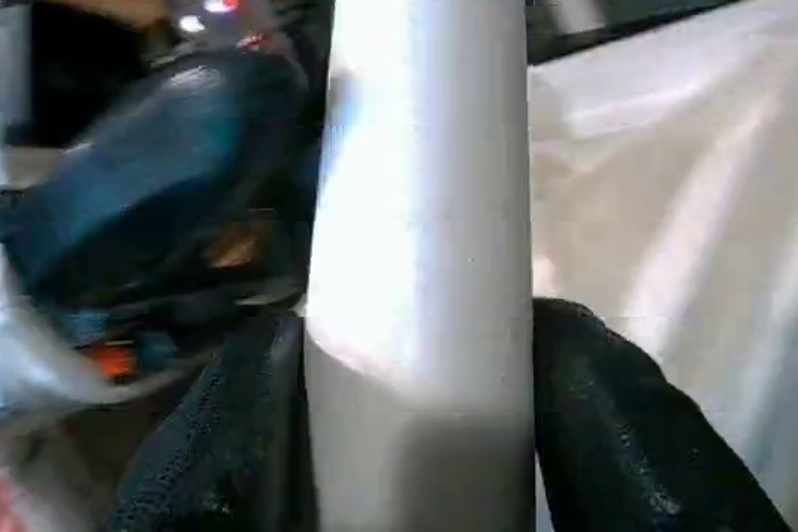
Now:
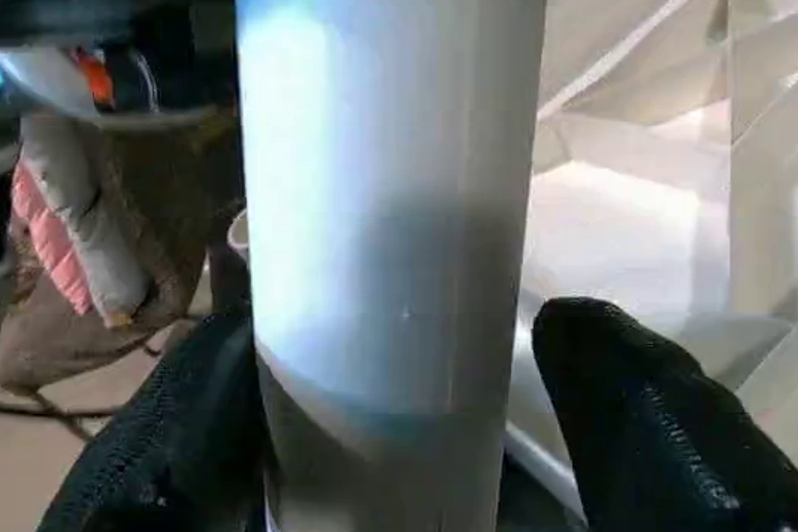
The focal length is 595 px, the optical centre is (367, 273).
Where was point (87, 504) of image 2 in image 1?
on the gripper
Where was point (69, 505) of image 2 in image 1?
on the gripper
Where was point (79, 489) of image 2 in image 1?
on the gripper
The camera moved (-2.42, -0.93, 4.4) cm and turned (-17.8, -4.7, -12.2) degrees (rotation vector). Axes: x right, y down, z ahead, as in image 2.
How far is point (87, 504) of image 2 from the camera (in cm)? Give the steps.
Match in image 1: it moves with the camera, so can't triangulate
Estimated depth ≈ 6.2 cm
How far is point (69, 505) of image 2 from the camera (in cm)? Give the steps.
Match in image 1: it moves with the camera, so can't triangulate
Estimated depth ≈ 6.3 cm
